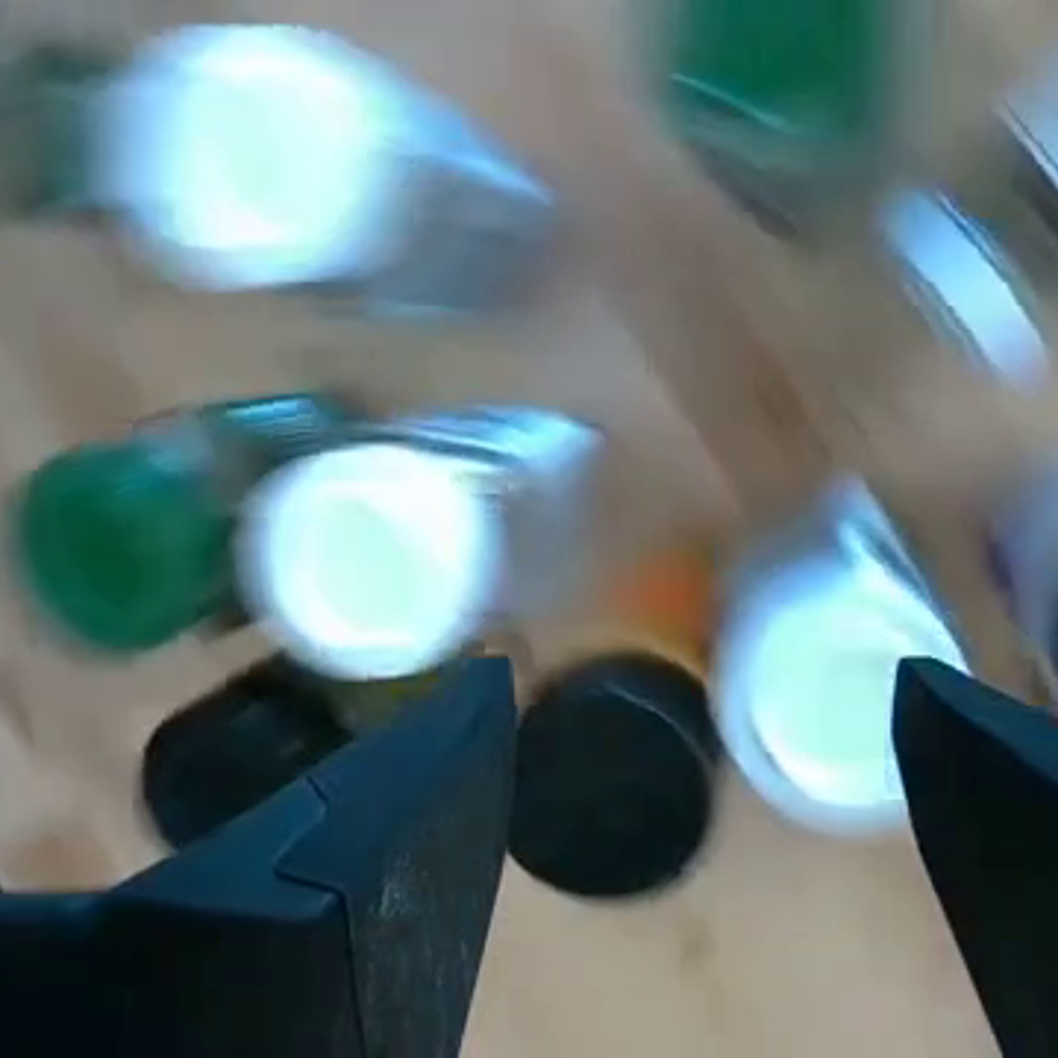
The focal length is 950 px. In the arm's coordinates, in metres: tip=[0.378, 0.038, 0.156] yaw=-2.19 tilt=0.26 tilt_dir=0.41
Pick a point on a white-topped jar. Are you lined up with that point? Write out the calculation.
White-topped jar: at (824, 683)
Where the gripper would land: (785, 463)
Offset right in the picture ≈ 0.014 m
Offset up in the picture ≈ -0.021 m
Picture right, in the arm's axes = (cos(yaw), sin(yaw)) = (cos(-2.19), sin(-2.19)) = (-0.580, -0.814)
Picture up, in the arm's axes = (-sin(yaw), cos(yaw)) = (0.814, -0.580)
Move = offset right × picture right + offset up × picture up = 0.014 × (-0.580, -0.814) + (-0.021) × (0.814, -0.580) = (-0.025, 0.001) m
Goal = tip + move = (0.378, 0.038) + (-0.025, 0.001) = (0.353, 0.039) m
Distance to move = √((-0.025)² + 0.001²) = 0.025 m
Lined up (within 0.02 m)? 0.025 ≥ 0.02, so no
